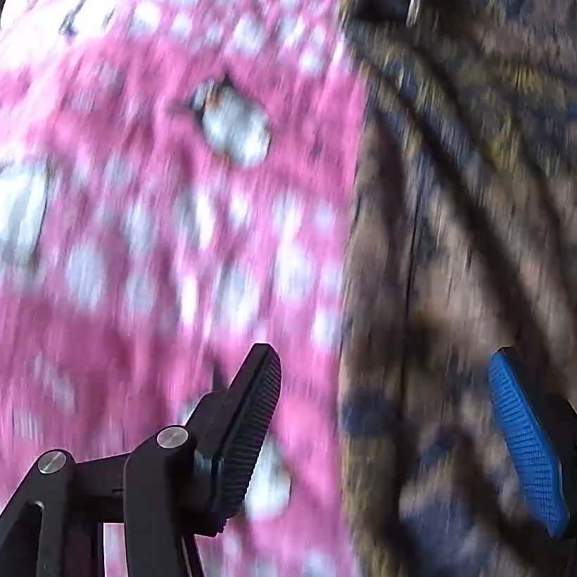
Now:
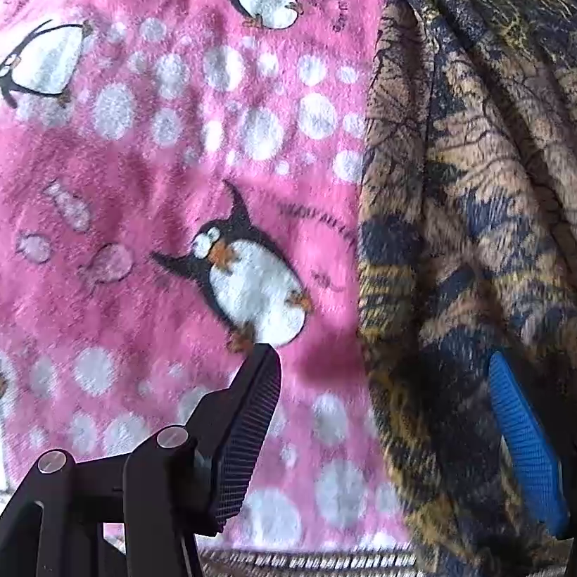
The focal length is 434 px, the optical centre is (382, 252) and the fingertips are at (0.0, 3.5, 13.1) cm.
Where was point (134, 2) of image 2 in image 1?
[97, 138]
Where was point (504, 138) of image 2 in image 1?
[489, 290]
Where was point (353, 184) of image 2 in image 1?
[332, 351]
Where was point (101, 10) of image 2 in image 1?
[63, 149]
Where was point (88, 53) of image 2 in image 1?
[54, 203]
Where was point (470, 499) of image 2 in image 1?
out of view
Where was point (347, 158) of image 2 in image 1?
[326, 322]
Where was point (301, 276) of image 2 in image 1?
[284, 451]
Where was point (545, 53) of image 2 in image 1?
[538, 167]
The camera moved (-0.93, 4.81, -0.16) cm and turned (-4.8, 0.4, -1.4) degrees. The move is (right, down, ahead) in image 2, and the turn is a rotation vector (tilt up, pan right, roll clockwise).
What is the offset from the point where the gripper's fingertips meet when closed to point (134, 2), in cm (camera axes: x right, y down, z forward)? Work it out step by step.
Same point in image 1: (97, 138)
Lens distortion: too large to triangulate
Estimated depth ≈ 15.5 cm
Right of the camera ≈ -11.7 cm
Down from the camera ≈ -11.8 cm
Offset = (right, down, depth) − fingertips = (-11.7, -11.8, 15.5) − (0.0, 3.5, 13.1) = (-11.7, -15.3, 2.4) cm
Is that point where the fingertips would close? no
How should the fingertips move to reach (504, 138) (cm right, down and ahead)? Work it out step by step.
Same point in image 1: (489, 290)
Lens distortion: small
Without the rotation = (489, 290) rotated by (4.8, -0.4, 1.4) degrees = (485, 256)
Shift in y = 256 − 138 = 118 px
Pixels from centre = 256 − 252 = 4 px
Depth = (focal length × move down − pixels from centre × move ahead) ÷ shift = (434 × 4.81 − 4 × (-0.16)) ÷ 118 = (2087.54 − (-0.64)) ÷ 118 = 2088.18 ÷ 118 = 17.7 cm
Right of the camera ≈ 5.2 cm
Down from the camera ≈ -4.9 cm
Offset = (right, down, depth) − fingertips = (5.2, -4.9, 17.7) − (0.0, 3.5, 13.1) = (5.2, -8.4, 4.6) cm
Is that point where the fingertips would close? no
